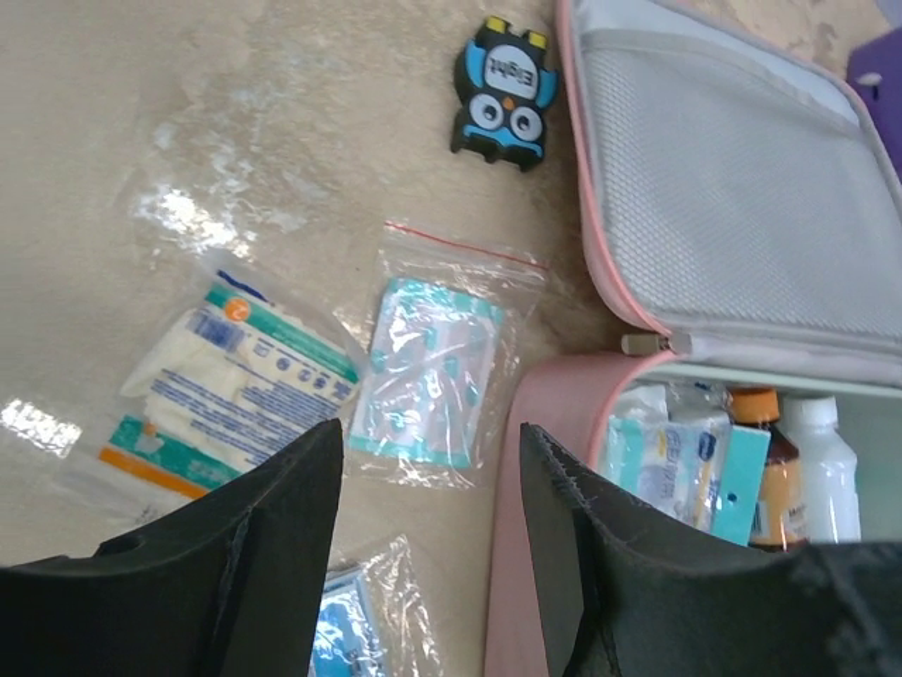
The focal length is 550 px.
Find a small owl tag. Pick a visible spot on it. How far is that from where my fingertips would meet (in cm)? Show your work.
Where the fingertips would meet: at (429, 434), depth ≈ 14.8 cm
Small owl tag: at (503, 92), depth ≈ 28.2 cm
Ahead = object depth - fingertip depth = 28.2 - 14.8 = 13.4 cm
Right of the fingertips ≈ 3.1 cm
Down from the fingertips ≈ -15.4 cm
Straight-line distance = √(ahead² + right² + down²) = √(13.4² + 3.1² + (-15.4)²) = 20.6 cm
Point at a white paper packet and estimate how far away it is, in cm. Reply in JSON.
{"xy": [233, 381], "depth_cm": 24.0}
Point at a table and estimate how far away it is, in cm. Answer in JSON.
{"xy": [168, 113], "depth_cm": 24.1}
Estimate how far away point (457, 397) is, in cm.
28.6
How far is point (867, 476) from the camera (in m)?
0.349
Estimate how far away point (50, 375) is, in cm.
22.2
